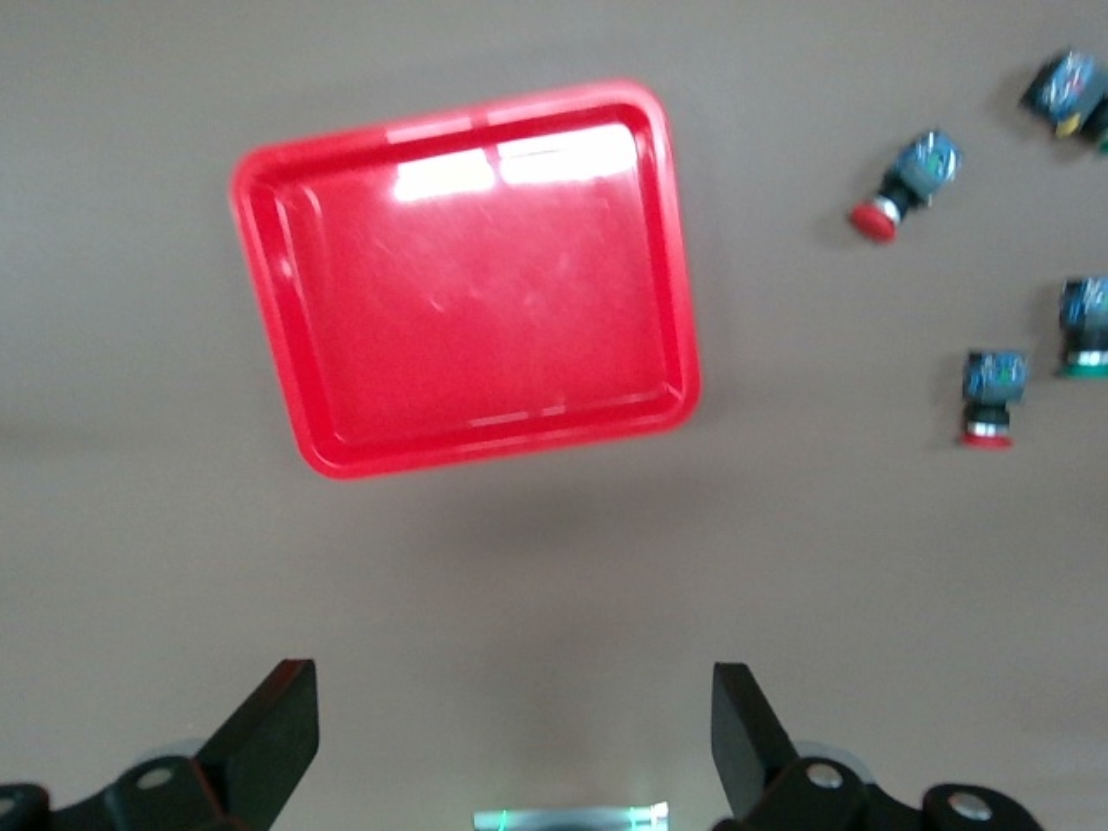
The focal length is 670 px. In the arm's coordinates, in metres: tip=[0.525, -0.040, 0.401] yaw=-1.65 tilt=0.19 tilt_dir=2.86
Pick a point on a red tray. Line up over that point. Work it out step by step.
Red tray: at (468, 279)
Spot straight below the gripper: (564, 367)
Gap right in the image ≈ -0.077 m
Gap up in the image ≈ 0.073 m
Image right, in the arm's axes = (cos(yaw), sin(yaw)) = (cos(-1.65), sin(-1.65)) = (-0.079, -0.997)
Image up, in the arm's axes = (-sin(yaw), cos(yaw)) = (0.997, -0.079)
Move = gap right * image right + gap up * image up = -0.077 * (-0.079, -0.997) + 0.073 * (0.997, -0.079) = (0.079, 0.071) m
Goal = tip + move = (0.525, -0.040) + (0.079, 0.071) = (0.604, 0.031) m
Length of the move = sqrt(0.079^2 + 0.071^2) = 0.106 m
Lined up to begin with (within 0.02 m)? 0.106 >= 0.02, so no
